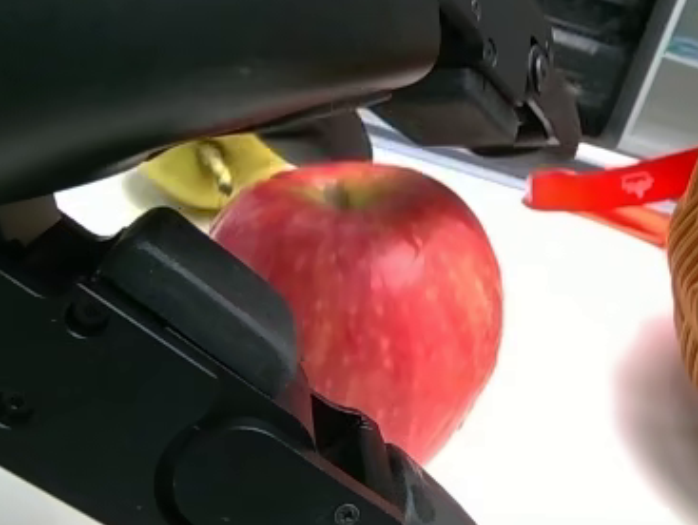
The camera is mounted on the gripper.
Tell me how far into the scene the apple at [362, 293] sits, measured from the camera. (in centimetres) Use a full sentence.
The apple at [362, 293] is at a depth of 14.4 cm.

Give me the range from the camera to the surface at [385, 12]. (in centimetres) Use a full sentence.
The range from the camera to the surface at [385, 12] is 8.4 cm.

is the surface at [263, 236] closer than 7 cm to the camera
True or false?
false

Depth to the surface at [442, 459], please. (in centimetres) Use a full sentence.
The camera sees the surface at [442, 459] at a depth of 20.5 cm.

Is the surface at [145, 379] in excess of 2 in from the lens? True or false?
true

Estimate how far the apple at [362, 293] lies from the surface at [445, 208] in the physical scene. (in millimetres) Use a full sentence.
Measured point to point, the surface at [445, 208] and the apple at [362, 293] are 31 mm apart.

